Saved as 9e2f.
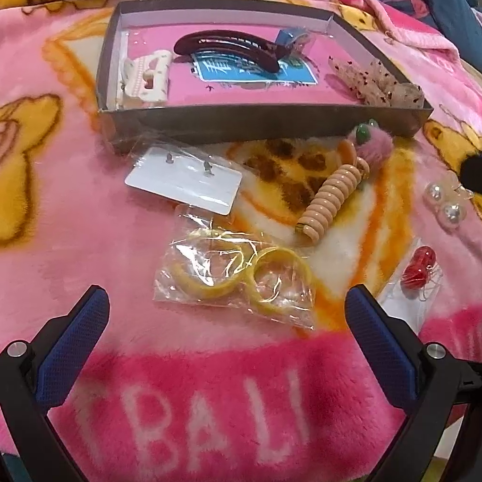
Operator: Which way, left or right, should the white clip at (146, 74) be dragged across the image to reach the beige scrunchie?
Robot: right
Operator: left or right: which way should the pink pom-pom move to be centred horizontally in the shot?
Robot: left
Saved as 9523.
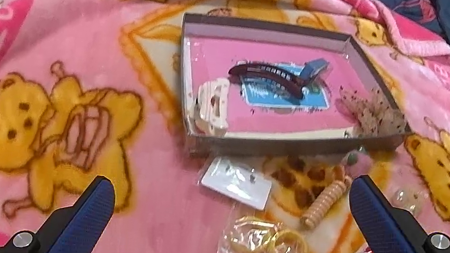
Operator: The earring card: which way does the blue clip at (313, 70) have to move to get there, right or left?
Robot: left
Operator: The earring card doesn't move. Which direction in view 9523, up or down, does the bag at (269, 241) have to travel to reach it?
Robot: up
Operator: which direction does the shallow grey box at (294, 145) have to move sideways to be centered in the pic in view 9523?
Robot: left
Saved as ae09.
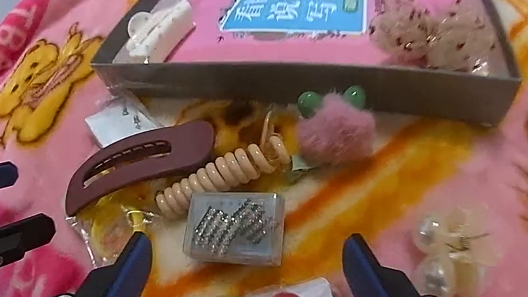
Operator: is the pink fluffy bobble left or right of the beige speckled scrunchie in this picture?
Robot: left
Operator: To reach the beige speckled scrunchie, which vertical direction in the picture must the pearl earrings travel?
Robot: up
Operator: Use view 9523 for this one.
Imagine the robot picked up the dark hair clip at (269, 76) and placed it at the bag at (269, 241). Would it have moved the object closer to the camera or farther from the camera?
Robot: closer
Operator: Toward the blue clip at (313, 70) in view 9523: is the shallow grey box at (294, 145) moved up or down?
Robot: up
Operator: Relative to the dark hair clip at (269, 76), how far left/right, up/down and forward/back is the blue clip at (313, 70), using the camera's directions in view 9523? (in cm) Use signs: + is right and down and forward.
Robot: (+6.5, -1.0, +0.5)
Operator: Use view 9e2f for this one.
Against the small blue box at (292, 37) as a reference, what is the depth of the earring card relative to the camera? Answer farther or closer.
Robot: closer
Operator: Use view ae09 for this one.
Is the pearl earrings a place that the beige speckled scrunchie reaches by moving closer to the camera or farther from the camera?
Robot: closer
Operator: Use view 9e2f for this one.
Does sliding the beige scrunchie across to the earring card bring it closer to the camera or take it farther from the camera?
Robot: closer
